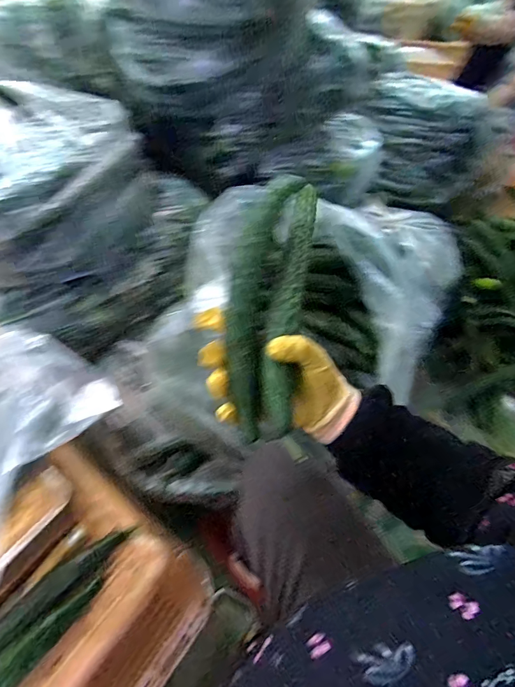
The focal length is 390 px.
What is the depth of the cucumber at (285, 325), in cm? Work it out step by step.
Endpoints: (299, 191), (272, 439)
True span ≈ 27.6 cm
Span in the image = √((299 − 272)² + (439 − 191)²) = 249 px
Distance = focal length × true span ÷ span in the image = 390 × 27.6 ÷ 249 = 43.2 cm
